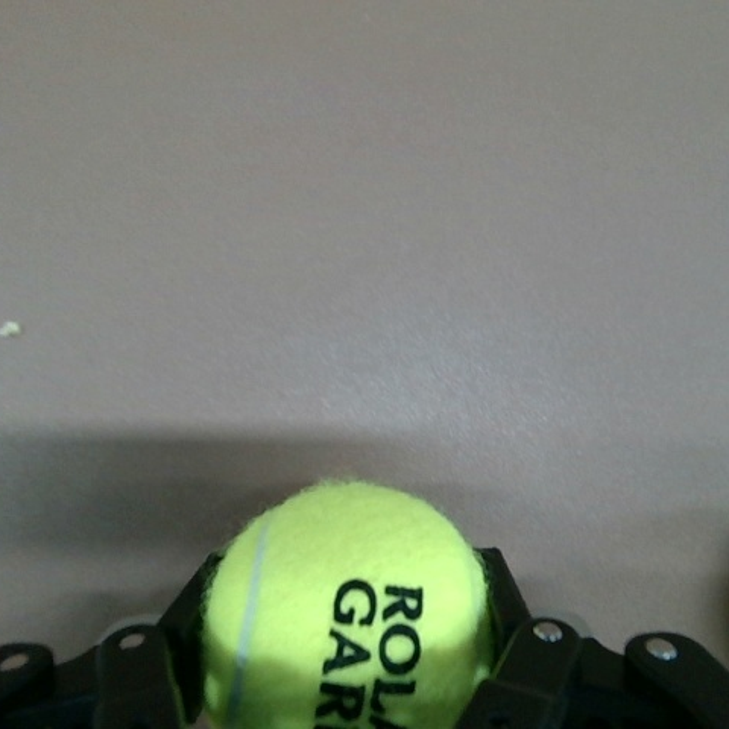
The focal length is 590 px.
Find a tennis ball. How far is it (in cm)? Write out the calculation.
Pixel: (347, 608)
Endpoints: (204, 605), (486, 605)
Apparent size = 486 − 204 = 282 px
Actual size ≈ 6.0 cm
Depth = focal length × actual size / apparent size = 590 × 6.0 / 282 = 12.6 cm
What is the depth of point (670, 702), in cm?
9.4
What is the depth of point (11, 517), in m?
0.16
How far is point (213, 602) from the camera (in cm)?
12.5
